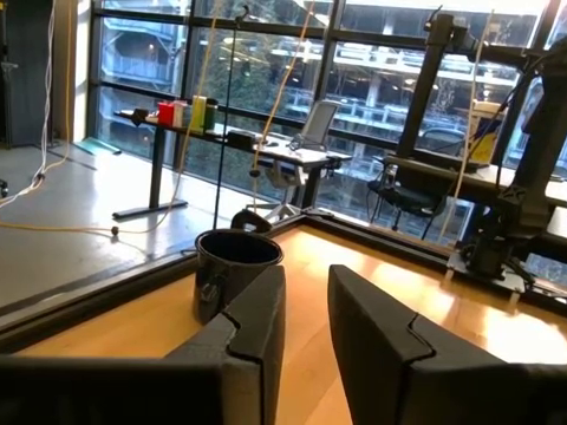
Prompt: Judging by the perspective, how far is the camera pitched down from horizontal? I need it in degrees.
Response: 18

